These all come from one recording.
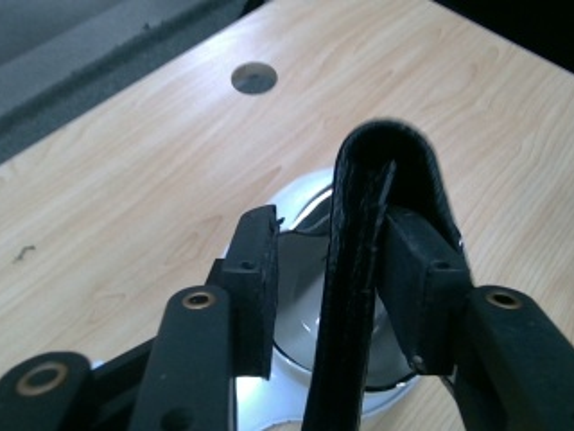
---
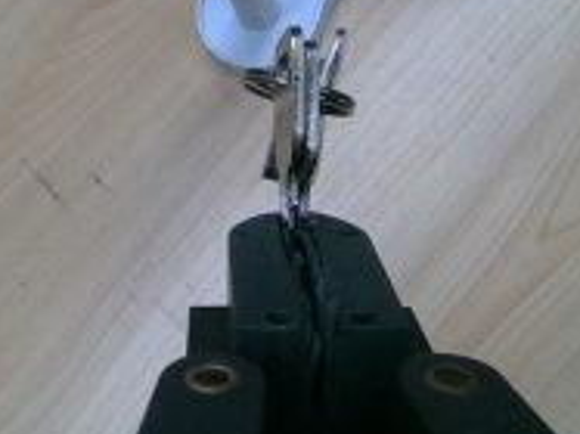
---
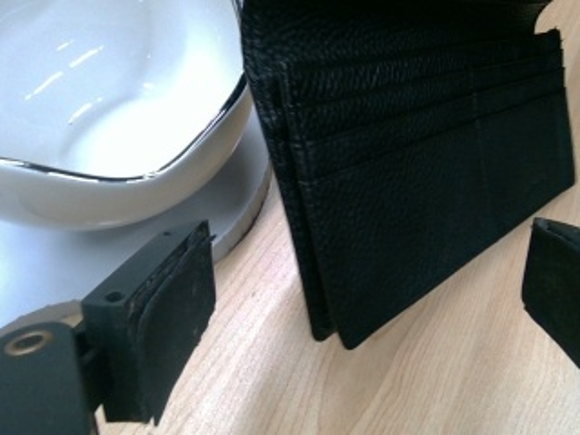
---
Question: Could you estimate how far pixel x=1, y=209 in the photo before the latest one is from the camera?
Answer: 32.5 cm

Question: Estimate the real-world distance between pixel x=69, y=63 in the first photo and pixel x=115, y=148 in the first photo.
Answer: 111.8 cm

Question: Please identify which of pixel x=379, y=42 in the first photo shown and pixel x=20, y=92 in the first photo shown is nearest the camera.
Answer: pixel x=379, y=42 in the first photo shown

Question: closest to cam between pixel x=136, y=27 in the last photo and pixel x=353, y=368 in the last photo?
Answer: pixel x=353, y=368 in the last photo

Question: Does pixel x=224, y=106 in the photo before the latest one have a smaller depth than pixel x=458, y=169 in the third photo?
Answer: no

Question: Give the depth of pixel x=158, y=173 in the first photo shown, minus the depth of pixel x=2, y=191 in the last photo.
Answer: 22.6 cm

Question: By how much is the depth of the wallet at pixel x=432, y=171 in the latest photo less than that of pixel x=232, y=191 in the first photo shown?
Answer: 18.9 cm

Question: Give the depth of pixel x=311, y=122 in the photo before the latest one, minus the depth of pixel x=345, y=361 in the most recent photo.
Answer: -5.9 cm

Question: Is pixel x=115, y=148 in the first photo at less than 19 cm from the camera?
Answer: no

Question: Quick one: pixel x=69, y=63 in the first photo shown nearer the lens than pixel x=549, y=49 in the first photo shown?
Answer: no

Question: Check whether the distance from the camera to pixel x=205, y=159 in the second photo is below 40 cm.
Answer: yes

